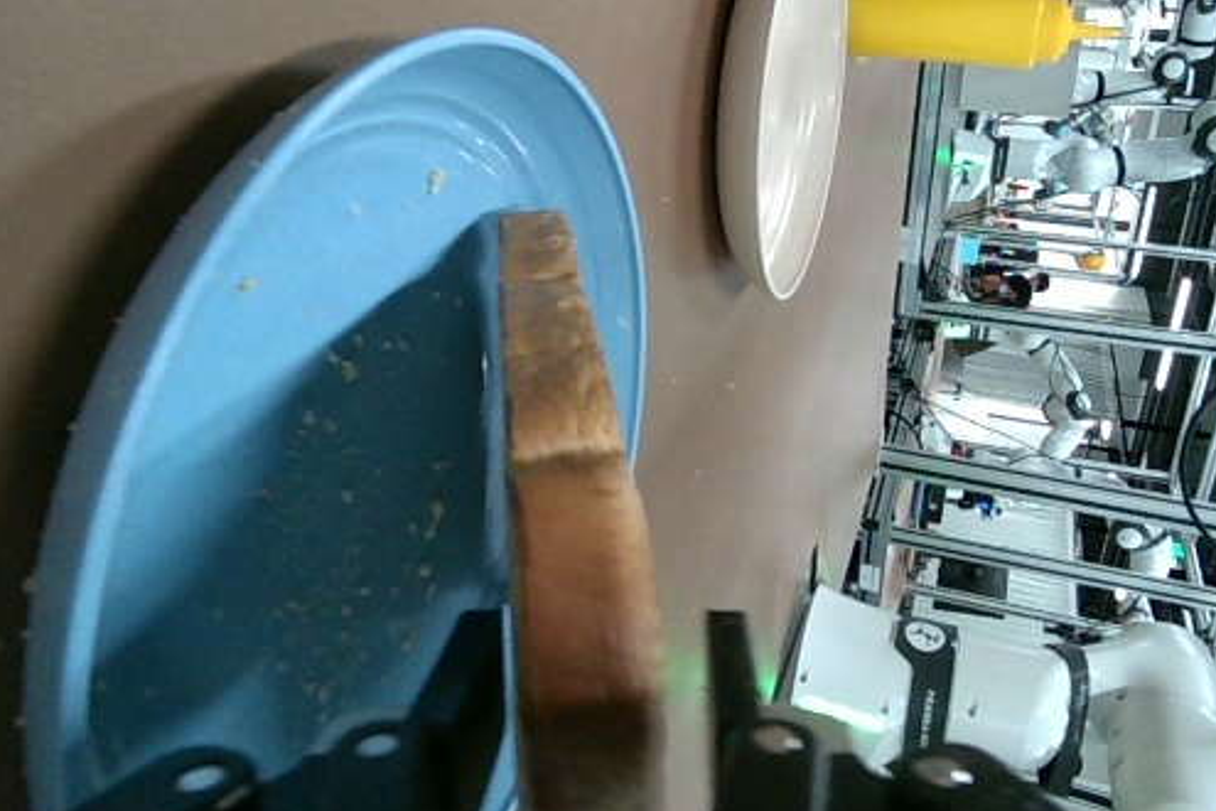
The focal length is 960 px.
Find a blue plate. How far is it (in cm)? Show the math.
Location: (276, 527)
Endpoints: (29, 784), (596, 108)
Span in pixels = √((596 - 29)² + (784 - 108)²) = 882 px
Real span ≈ 17.2 cm
Depth = focal length × real span / span in pixels = 960 × 17.2 / 882 = 18.7 cm
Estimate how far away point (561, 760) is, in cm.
12.3
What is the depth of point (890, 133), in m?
1.063
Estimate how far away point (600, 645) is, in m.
0.126
